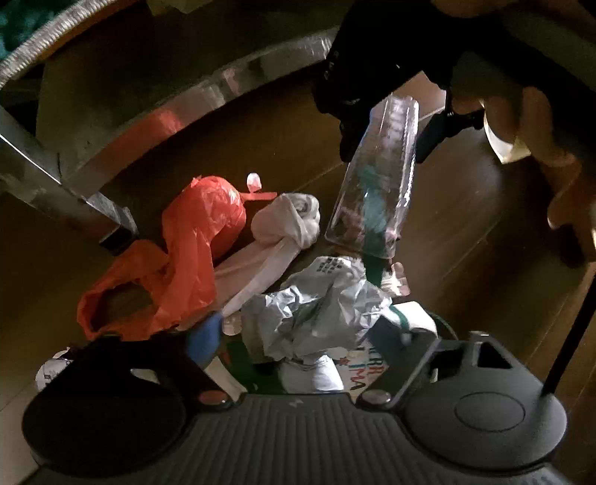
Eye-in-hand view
Q: Is the wooden floor at (x=466, y=243) out past 40 centimetres from the camera?
A: No.
Q: Is the knotted white bag at (x=283, y=224) at a shallower depth than pixel (x=191, y=83)?
A: No.
Q: Which is farther from the spot the photo was taken from, the red plastic bag at (x=194, y=239) or pixel (x=135, y=297)?
A: Pixel (x=135, y=297).
Q: How far does the camera sit from pixel (x=444, y=300)? (Unit: centimetres)
A: 22.1 centimetres.
